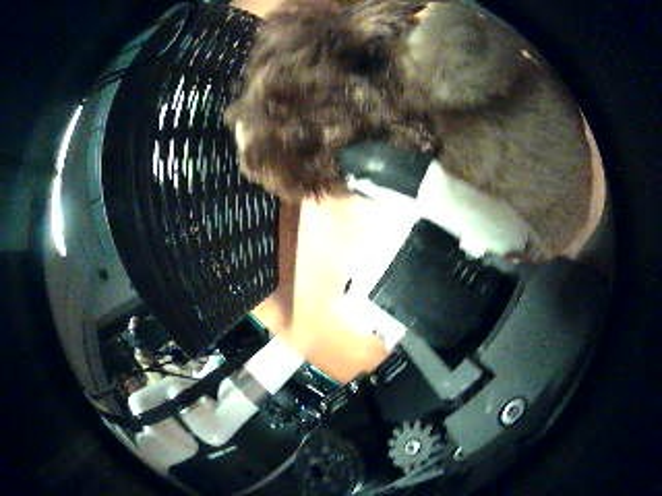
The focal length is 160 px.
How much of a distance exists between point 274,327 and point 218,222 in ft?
0.856

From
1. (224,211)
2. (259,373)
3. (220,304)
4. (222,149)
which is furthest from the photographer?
(259,373)

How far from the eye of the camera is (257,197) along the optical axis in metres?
0.125

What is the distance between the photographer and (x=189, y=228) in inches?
3.12

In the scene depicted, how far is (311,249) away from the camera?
15.1 cm

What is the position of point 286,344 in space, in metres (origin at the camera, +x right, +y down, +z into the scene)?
(-0.086, 0.209, 0.280)

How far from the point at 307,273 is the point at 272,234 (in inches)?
2.24

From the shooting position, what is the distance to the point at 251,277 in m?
0.153

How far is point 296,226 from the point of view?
152mm

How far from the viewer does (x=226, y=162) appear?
8.6cm

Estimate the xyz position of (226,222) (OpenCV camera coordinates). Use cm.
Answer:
(-7.8, -1.6, 10.6)

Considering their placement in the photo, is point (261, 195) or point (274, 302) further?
point (274, 302)

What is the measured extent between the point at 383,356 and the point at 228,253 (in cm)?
19.5

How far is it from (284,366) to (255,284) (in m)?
0.252

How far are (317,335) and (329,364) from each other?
0.249 ft

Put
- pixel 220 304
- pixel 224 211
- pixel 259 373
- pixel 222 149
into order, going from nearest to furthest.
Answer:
1. pixel 222 149
2. pixel 224 211
3. pixel 220 304
4. pixel 259 373

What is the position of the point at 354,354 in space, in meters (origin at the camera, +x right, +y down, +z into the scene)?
(0.034, 0.145, 0.174)

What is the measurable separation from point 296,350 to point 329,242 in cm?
25.3

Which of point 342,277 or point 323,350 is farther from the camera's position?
point 323,350

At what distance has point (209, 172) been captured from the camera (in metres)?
0.079

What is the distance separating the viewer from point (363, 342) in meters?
0.157

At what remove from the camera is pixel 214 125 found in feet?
0.214

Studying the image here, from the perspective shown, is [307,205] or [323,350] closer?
[307,205]
